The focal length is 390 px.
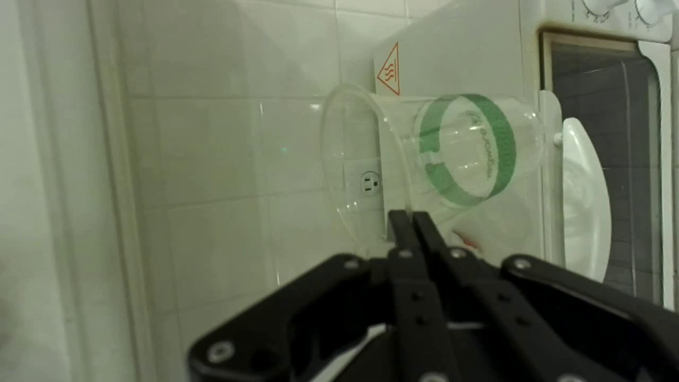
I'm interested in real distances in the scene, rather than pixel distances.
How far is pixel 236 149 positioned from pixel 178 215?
0.093m

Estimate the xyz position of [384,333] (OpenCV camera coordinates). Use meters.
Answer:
(0.011, 0.035, 0.095)

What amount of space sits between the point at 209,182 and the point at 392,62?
0.242 meters

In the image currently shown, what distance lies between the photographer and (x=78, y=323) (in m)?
0.116

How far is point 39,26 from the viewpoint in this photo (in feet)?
0.361

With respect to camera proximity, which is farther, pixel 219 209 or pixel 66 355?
pixel 219 209

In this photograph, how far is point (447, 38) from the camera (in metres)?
0.361

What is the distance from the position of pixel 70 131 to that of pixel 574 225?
0.297 metres

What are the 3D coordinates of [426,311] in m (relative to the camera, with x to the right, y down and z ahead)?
(0.020, 0.028, 0.093)

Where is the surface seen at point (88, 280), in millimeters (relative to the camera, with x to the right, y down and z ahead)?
(-76, 27, 117)

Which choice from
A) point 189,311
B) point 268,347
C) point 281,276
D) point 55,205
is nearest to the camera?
point 268,347

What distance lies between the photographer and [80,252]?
0.116m

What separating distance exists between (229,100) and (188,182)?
0.329 ft

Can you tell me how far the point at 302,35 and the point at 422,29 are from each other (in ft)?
0.499

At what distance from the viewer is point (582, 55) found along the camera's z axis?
1.084 feet

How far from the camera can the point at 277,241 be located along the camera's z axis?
1.501ft

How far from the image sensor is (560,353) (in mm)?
76

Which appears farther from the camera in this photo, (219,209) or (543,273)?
(219,209)

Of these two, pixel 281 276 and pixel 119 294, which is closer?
pixel 119 294

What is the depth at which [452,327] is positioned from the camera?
0.096 meters

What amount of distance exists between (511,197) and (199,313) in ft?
1.094

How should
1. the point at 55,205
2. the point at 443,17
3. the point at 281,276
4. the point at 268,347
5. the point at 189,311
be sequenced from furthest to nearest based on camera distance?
the point at 281,276 → the point at 189,311 → the point at 443,17 → the point at 55,205 → the point at 268,347

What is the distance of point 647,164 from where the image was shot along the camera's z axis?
1.185 ft
